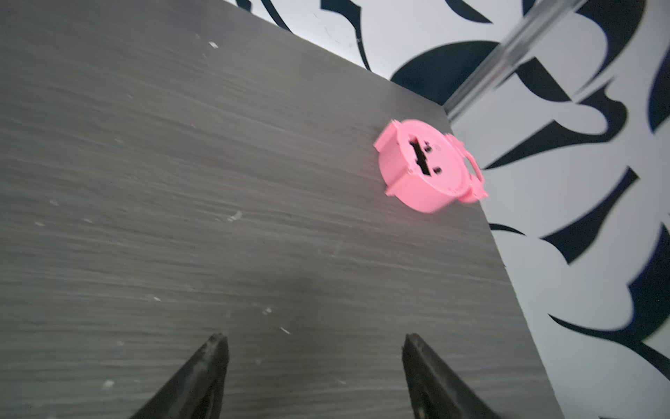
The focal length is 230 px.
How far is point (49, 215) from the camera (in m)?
0.141
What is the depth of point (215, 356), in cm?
8.7
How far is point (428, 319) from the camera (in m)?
0.212
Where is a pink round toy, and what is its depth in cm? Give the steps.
Position in the image: (429, 178)
Edges: (418, 120), (440, 207)
Span in pixels = √((440 − 418)² + (207 − 120)²) = 90 px
Real span ≈ 10.7 cm
Depth = focal length × real span / span in pixels = 230 × 10.7 / 90 = 27.3 cm
